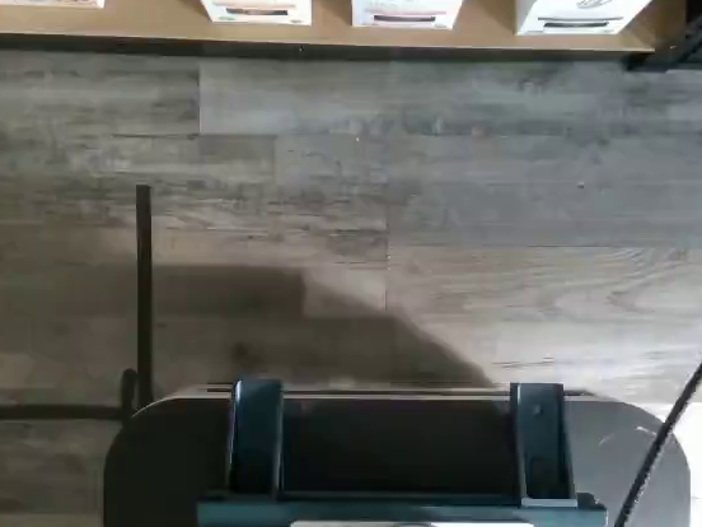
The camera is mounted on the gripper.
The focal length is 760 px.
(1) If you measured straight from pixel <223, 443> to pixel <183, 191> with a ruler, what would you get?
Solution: 446 mm
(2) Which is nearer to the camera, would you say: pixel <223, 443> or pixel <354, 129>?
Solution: pixel <223, 443>
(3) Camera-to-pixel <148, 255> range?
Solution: I'd say 1001 mm.
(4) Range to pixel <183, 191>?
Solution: 1001 mm or so.
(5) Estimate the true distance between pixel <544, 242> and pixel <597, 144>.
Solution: Around 141 mm.
